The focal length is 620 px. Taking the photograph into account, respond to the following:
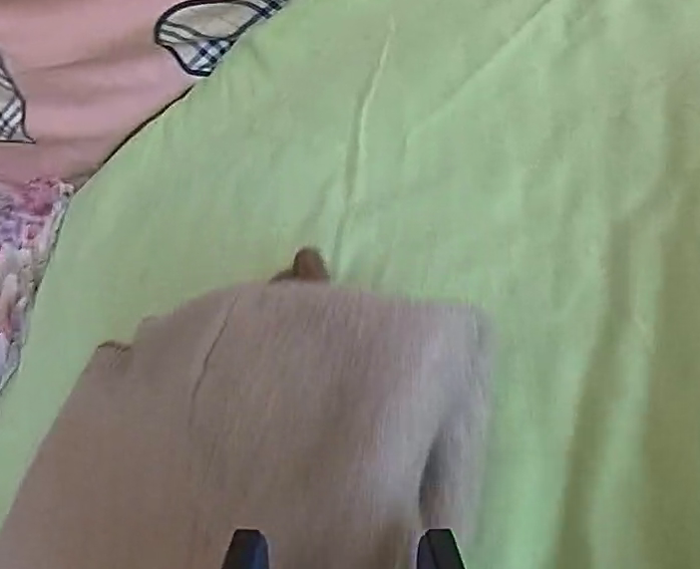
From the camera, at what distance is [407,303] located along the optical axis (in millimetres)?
172

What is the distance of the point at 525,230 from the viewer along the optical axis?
0.211 m

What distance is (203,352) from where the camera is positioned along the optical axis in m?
0.201

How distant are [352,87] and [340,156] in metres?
0.051

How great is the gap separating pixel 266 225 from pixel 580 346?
19.0 cm

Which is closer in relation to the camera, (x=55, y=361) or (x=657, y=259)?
(x=657, y=259)

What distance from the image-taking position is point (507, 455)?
171 millimetres

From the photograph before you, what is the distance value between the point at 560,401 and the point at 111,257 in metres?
0.396

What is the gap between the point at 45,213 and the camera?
678 mm

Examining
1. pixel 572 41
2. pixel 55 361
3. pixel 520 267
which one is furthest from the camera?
pixel 55 361

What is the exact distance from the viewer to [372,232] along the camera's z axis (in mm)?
263

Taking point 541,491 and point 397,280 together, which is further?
point 397,280

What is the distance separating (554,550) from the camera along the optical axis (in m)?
0.144

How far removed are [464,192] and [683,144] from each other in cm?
8.9

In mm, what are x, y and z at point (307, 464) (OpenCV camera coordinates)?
(-11, 45, 150)

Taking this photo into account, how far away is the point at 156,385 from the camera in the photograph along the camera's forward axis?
0.210 m

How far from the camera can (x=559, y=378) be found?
17.4cm

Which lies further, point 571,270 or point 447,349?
point 571,270

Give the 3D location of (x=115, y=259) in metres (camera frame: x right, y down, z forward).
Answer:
(-0.183, -0.024, 0.459)

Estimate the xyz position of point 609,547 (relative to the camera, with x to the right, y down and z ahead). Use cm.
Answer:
(6.6, 6.3, 13.3)

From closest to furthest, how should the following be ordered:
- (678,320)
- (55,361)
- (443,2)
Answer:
(678,320)
(443,2)
(55,361)

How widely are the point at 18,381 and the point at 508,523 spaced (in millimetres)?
544

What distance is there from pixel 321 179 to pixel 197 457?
0.171 meters
